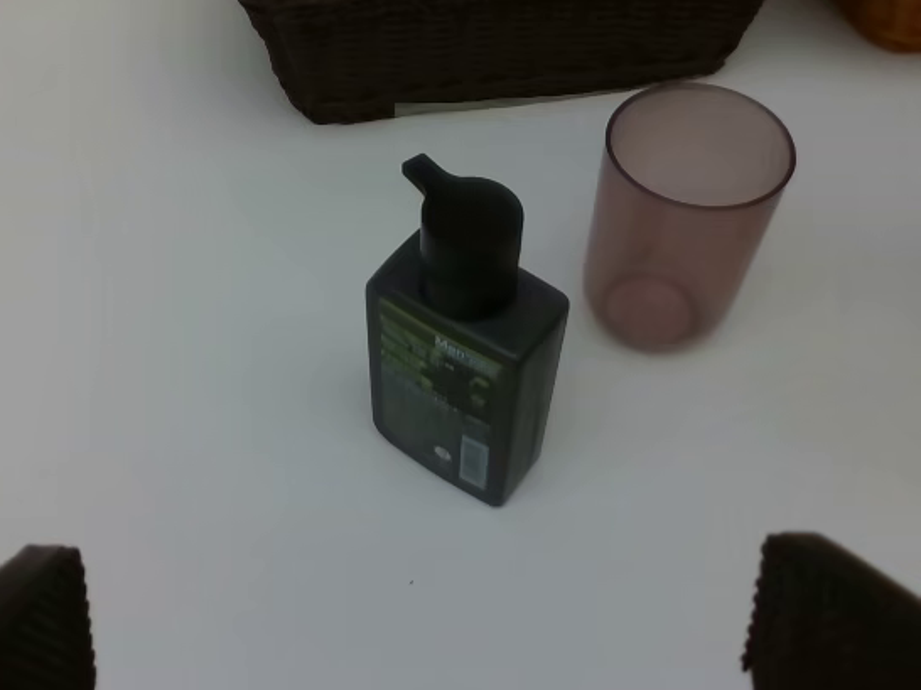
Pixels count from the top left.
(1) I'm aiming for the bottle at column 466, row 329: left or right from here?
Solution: right
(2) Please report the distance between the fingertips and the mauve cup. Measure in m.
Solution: ~0.322m
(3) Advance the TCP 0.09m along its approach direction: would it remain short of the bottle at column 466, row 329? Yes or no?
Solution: yes
